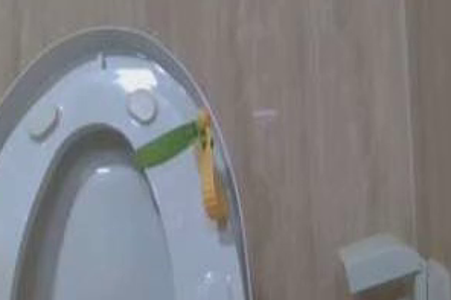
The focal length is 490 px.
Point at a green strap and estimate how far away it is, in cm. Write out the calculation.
Position in the image: (172, 142)
Edge pixels: (136, 164), (197, 129)
Size in pixels = sqrt((197 - 136)**2 + (164 - 129)**2) = 70 px
Real size ~ 8.2 cm
Distance from the camera = focal length * real size / size in pixels = 490 * 8.2 / 70 = 57.4 cm
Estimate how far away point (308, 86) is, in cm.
89.6
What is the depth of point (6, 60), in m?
0.92
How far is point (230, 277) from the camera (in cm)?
54.8
